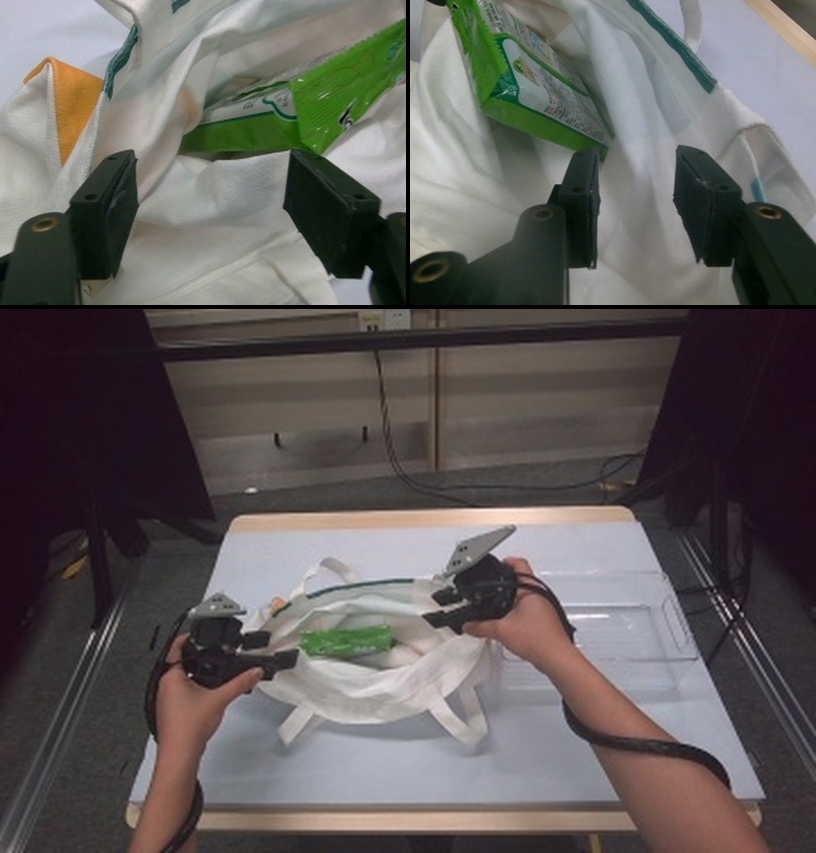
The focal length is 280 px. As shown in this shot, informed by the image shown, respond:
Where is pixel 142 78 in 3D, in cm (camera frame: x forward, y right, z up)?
(13.8, -3.1, 3.8)

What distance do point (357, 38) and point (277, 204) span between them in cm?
18.1

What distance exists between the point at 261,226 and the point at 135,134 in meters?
0.074

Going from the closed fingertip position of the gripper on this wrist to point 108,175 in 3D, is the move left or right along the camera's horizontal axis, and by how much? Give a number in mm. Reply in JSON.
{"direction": "left", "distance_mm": 30}

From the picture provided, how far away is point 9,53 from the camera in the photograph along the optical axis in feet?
0.755

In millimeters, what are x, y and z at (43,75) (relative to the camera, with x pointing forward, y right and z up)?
(123, -74, 36)

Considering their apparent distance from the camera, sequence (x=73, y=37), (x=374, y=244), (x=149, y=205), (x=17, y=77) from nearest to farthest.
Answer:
(x=374, y=244), (x=149, y=205), (x=17, y=77), (x=73, y=37)

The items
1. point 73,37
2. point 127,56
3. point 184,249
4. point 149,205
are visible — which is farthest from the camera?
point 73,37

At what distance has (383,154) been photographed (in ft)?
0.479

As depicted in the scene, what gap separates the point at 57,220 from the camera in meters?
0.064

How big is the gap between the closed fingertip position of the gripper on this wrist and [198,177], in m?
0.031

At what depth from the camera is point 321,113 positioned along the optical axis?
112 mm

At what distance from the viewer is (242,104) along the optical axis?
140mm

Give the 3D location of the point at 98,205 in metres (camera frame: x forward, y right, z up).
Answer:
(0.066, -0.026, -0.013)

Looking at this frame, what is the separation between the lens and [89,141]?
0.355 ft

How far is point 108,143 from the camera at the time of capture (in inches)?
4.91

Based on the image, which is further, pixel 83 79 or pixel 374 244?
pixel 83 79

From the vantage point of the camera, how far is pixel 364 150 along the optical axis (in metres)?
0.144

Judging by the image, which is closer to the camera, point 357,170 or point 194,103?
point 357,170

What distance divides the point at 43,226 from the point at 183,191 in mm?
85

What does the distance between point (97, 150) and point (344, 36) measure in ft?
0.711

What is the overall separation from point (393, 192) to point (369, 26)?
0.151m

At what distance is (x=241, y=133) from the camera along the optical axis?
0.471ft

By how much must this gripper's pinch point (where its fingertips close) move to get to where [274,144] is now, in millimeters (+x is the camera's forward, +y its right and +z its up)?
(12, 30, 11)

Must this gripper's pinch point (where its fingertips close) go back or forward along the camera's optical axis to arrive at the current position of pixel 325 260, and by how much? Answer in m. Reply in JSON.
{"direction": "back", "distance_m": 0.036}
